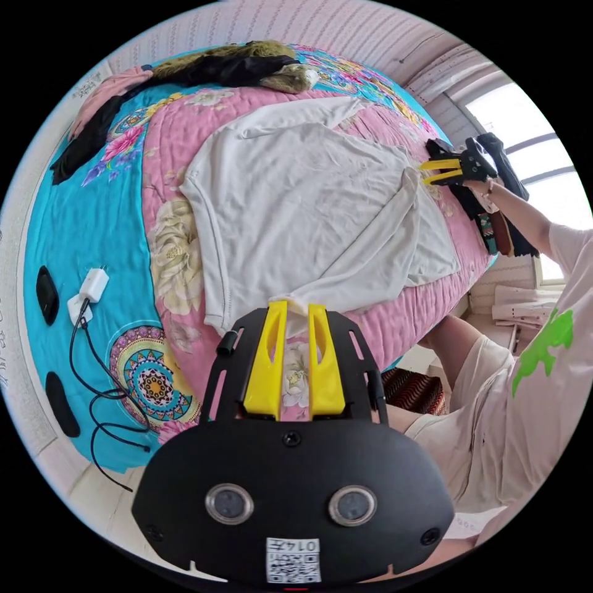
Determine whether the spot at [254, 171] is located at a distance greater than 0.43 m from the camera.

no

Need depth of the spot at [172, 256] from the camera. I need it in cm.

21.4 cm

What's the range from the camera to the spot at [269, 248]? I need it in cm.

25.0 cm

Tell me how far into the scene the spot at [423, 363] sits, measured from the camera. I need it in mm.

1179 mm

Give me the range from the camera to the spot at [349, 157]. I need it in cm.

30.7 cm

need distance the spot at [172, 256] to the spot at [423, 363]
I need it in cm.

167.5 cm

